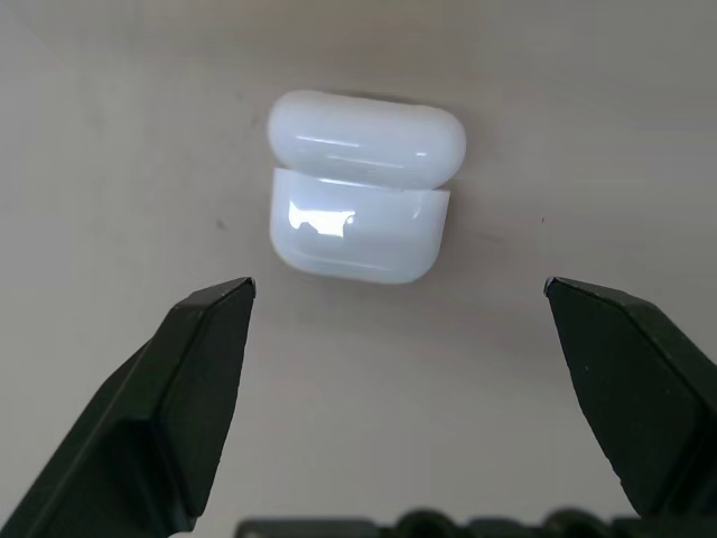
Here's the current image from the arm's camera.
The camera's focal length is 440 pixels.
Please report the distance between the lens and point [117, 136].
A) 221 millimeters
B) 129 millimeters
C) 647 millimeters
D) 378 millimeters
B
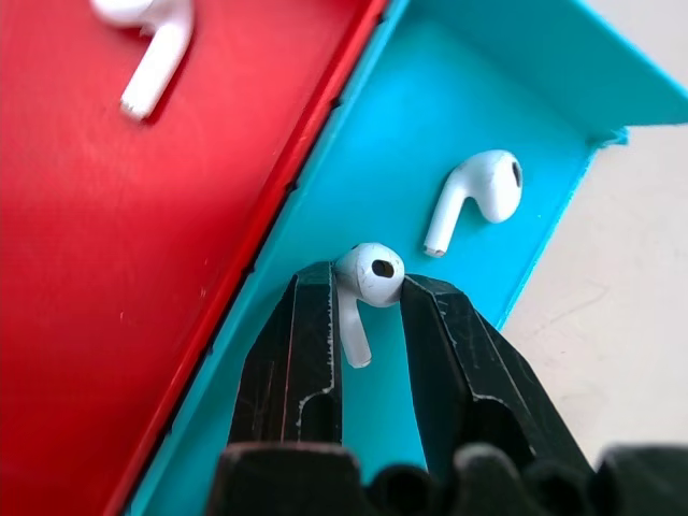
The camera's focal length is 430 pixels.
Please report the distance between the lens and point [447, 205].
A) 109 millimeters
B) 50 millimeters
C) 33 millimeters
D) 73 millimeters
A
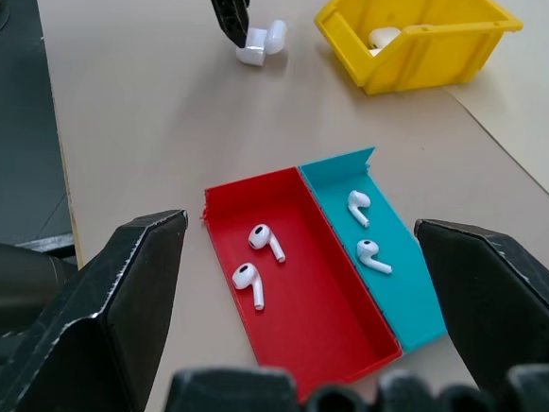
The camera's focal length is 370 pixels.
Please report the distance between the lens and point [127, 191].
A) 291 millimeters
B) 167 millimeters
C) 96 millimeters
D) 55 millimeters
A
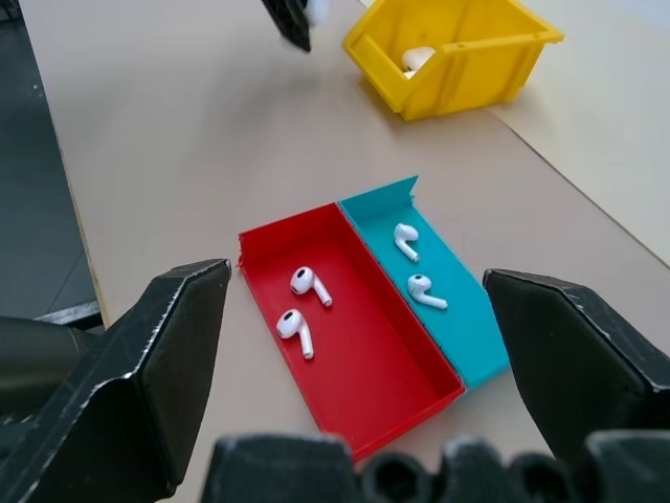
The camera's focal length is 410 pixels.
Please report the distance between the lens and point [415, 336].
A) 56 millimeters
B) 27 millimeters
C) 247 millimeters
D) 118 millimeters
C
